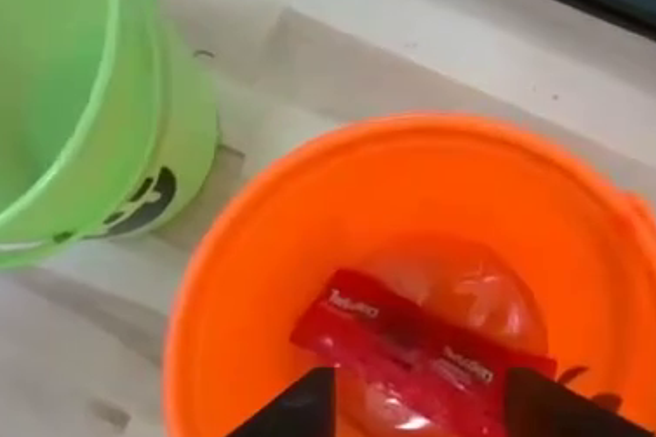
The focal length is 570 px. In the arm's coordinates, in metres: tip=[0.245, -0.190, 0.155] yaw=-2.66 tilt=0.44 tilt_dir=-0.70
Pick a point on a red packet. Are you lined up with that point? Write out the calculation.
Red packet: at (439, 366)
Spot straight below the gripper: (460, 360)
Gap right in the picture ≈ -0.009 m
Gap up in the picture ≈ -0.002 m
Picture right, in the arm's axes = (cos(yaw), sin(yaw)) = (cos(-2.66), sin(-2.66)) = (-0.886, -0.463)
Picture up, in the arm's axes = (-sin(yaw), cos(yaw)) = (0.463, -0.886)
Move = gap right · picture right + gap up · picture up = -0.009 · (-0.886, -0.463) + (-0.002) · (0.463, -0.886) = (0.007, 0.006) m
Goal = tip + move = (0.245, -0.190) + (0.007, 0.006) = (0.252, -0.184) m
Length of the move = √(0.007² + 0.006²) = 0.009 m
Lined up (within 0.02 m)? 0.009 < 0.02, so yes
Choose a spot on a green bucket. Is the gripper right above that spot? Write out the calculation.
Green bucket: at (21, 112)
Spot straight below the gripper: (460, 360)
Gap right in the picture ≈ -0.221 m
Gap up in the picture ≈ 0.125 m
Picture right, in the arm's axes = (cos(yaw), sin(yaw)) = (cos(-2.66), sin(-2.66)) = (-0.886, -0.463)
Picture up, in the arm's axes = (-sin(yaw), cos(yaw)) = (0.463, -0.886)
Move = gap right · picture right + gap up · picture up = -0.221 · (-0.886, -0.463) + 0.125 · (0.463, -0.886) = (0.254, -0.008) m
Goal = tip + move = (0.245, -0.190) + (0.254, -0.008) = (0.499, -0.198) m
Length of the move = √(0.254² + (-0.008)²) = 0.254 m
Lined up (within 0.02 m)? 0.254 ≥ 0.02, so no
